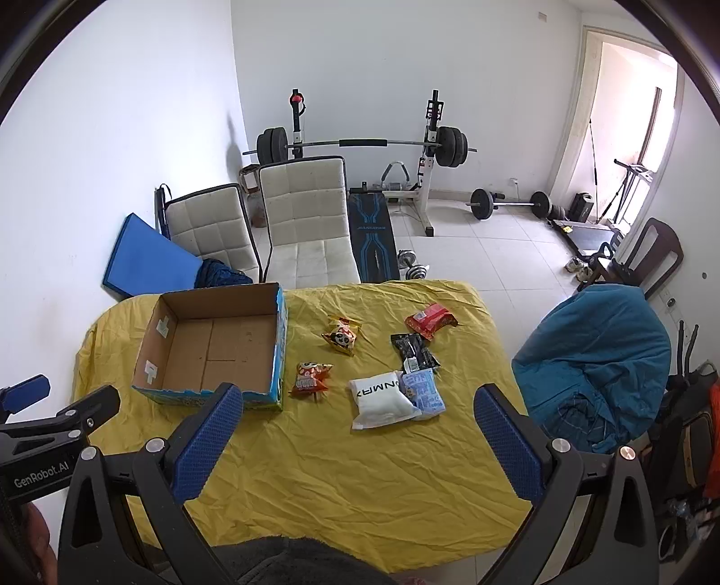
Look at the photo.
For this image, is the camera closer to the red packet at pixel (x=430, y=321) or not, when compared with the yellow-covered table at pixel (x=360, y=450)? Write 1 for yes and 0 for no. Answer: 0
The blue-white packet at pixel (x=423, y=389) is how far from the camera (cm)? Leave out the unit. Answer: 51.3
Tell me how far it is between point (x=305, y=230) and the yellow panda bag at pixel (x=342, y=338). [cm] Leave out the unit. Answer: 87.2
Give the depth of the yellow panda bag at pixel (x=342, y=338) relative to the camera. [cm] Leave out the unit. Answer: 60.1
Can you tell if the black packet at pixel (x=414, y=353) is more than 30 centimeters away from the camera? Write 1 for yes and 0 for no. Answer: 1
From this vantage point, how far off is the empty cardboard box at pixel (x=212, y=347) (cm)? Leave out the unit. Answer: 60.9
